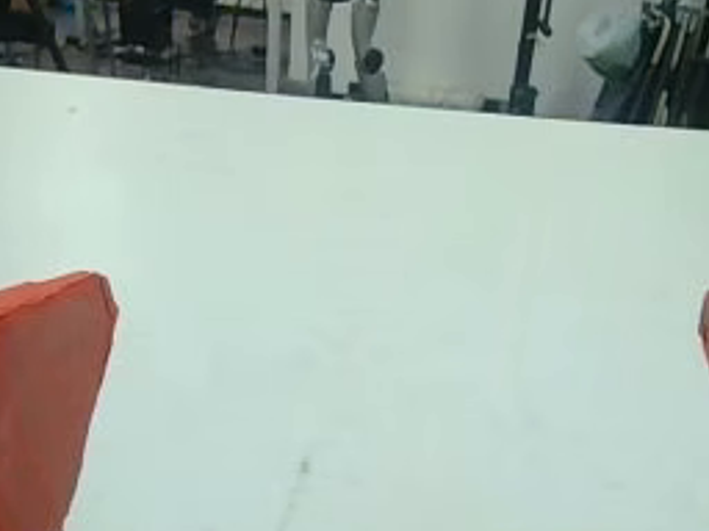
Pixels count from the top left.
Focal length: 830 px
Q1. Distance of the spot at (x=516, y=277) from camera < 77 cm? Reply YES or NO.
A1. YES

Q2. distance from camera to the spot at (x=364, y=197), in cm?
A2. 45.8 cm

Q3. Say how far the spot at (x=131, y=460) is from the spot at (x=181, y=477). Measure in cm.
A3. 1.6 cm

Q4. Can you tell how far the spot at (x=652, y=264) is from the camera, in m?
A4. 0.398 m

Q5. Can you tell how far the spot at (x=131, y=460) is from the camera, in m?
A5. 0.223 m

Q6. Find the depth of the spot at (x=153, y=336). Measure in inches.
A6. 11.4 in

